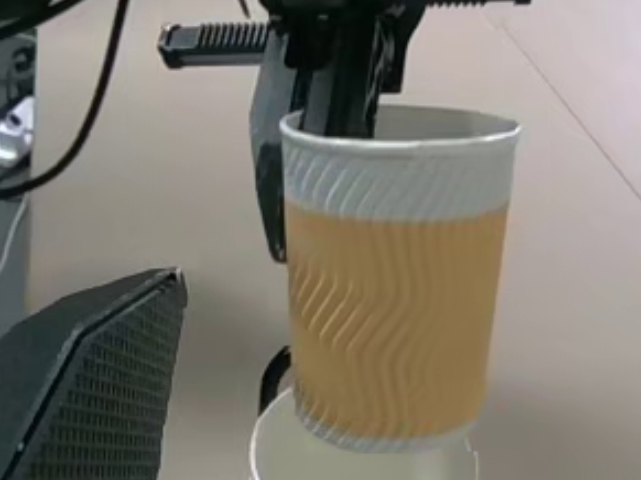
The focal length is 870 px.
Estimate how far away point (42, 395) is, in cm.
6.9
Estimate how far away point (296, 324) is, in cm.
23.0
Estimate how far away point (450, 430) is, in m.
0.235
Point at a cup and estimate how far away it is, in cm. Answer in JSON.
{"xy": [397, 214], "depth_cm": 20.2}
